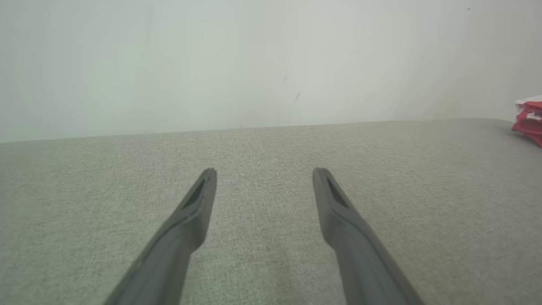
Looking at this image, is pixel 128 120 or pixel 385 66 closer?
pixel 128 120

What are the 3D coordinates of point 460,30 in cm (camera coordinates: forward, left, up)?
(53.1, -41.9, 27.0)

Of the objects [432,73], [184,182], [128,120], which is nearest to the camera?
[184,182]

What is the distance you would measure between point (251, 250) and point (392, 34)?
0.523 metres

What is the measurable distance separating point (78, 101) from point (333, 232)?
46.6 centimetres

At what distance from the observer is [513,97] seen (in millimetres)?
685

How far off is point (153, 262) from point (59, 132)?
474mm

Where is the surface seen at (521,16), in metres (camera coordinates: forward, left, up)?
(0.563, -0.608, 0.331)

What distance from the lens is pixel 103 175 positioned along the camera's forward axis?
193 millimetres

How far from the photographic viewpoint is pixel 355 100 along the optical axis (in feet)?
1.760

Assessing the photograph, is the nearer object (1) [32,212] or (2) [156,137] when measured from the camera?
(1) [32,212]

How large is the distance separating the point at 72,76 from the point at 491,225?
54.4 centimetres

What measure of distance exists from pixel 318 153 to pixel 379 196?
0.077m

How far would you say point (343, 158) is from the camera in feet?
0.815

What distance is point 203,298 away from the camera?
115mm

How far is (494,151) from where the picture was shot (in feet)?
1.013

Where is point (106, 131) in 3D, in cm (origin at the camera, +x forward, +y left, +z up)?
(41.4, 29.4, 3.7)

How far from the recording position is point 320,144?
0.278 metres

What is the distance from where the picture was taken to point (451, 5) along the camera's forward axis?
496 millimetres

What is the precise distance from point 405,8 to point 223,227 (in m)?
0.546

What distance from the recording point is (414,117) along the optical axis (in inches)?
23.92

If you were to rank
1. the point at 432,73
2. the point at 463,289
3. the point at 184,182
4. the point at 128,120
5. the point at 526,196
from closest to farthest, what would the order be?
the point at 463,289 → the point at 184,182 → the point at 526,196 → the point at 128,120 → the point at 432,73

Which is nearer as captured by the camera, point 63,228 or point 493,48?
point 63,228
